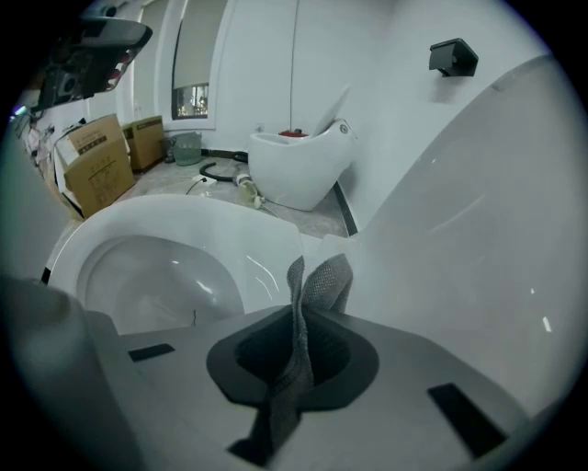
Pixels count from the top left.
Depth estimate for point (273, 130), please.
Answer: Roughly 129.7 centimeters
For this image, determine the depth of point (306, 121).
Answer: Roughly 121.9 centimeters
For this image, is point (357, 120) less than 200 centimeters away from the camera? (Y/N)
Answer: Y
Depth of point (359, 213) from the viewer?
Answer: Roughly 93.3 centimeters
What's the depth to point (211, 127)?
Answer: Roughly 124.7 centimeters
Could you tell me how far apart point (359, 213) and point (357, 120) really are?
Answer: Roughly 97.1 centimeters
